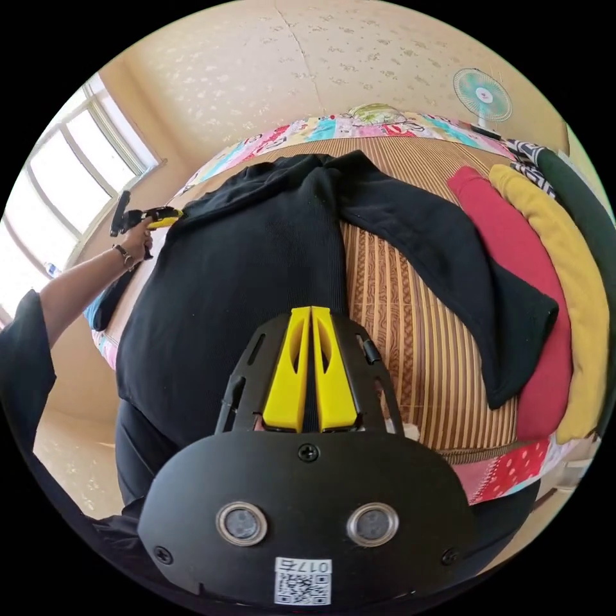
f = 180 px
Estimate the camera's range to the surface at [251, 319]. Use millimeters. Depth: 217 millimetres.
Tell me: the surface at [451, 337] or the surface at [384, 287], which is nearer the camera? The nearer one is the surface at [451, 337].
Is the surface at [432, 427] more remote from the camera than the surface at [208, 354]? No
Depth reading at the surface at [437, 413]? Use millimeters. Its depth is about 128 millimetres.
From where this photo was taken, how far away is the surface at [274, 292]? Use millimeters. 226 millimetres, roughly.
